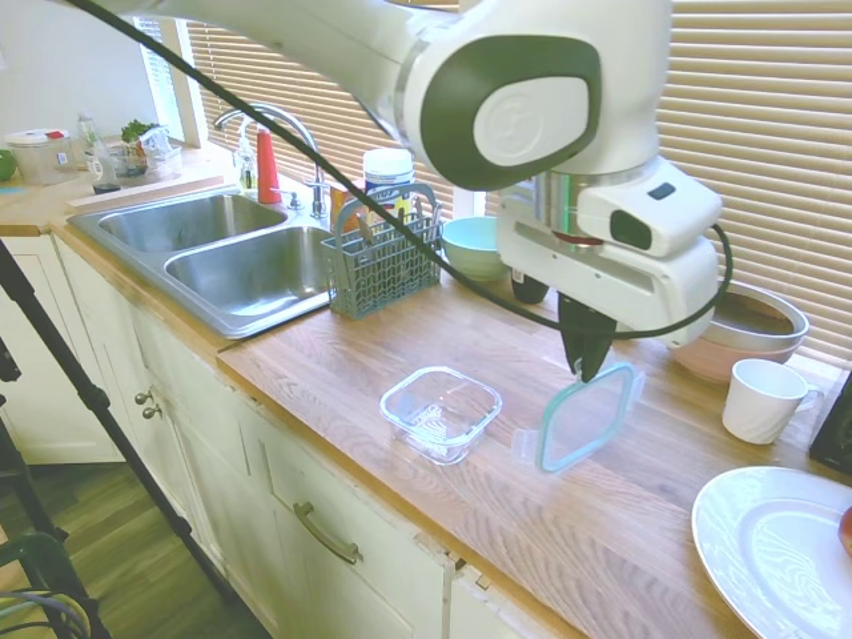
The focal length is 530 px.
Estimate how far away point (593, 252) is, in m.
0.405
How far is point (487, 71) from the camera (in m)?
0.272
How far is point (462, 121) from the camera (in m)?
0.283
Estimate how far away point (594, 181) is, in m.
0.348
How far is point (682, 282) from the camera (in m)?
0.341
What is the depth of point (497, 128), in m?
0.288
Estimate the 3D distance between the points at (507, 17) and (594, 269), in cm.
19.6
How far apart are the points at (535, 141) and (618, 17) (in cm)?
8.0
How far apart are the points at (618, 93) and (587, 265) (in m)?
0.135
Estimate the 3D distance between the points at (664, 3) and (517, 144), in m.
0.117
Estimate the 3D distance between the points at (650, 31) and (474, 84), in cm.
11.4
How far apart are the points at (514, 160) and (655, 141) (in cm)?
11.6
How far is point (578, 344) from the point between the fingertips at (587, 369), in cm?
3.8
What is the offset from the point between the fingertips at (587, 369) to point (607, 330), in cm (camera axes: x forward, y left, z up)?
-4.8, -0.3, 3.8
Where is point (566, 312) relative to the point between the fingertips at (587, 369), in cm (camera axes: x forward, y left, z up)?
-3.2, 2.9, 5.4
